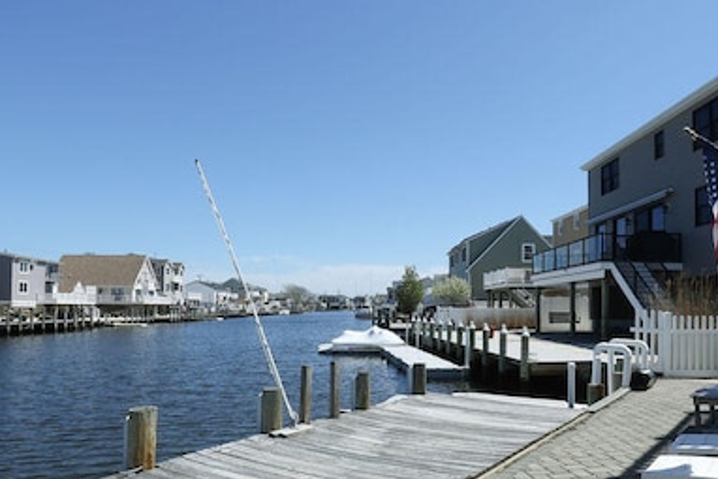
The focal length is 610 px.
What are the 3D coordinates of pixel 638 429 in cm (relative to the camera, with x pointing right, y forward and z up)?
(408, 836, -276)

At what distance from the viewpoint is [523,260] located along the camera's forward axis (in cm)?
5095

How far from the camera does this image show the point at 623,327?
26.7m

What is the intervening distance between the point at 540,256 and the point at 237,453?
80.7 feet

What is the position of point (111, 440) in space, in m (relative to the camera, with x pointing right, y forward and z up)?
(-5.84, 14.56, -4.82)

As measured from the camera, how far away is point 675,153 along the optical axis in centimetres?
2362

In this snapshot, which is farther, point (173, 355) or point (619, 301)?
point (173, 355)

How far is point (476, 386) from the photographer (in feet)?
70.7

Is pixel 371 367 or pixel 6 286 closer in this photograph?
pixel 371 367

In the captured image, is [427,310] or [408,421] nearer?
[408,421]

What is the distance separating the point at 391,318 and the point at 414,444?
5908 cm

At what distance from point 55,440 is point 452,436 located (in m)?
10.9

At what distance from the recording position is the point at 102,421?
1725cm

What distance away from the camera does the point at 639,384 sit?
12.2m

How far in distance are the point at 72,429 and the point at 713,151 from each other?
16014 mm

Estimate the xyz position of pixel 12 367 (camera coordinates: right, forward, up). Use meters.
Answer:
(-17.62, 32.13, -6.65)

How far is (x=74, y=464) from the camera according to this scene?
40.2 feet

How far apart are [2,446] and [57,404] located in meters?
6.35

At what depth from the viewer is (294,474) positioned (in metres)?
6.62

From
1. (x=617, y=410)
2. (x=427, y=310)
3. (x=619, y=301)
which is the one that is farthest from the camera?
(x=427, y=310)

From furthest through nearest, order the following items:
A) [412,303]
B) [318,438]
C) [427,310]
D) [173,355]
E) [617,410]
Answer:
[412,303] → [427,310] → [173,355] → [617,410] → [318,438]

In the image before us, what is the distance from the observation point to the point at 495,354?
21856 mm

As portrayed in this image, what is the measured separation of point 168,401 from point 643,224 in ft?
67.6
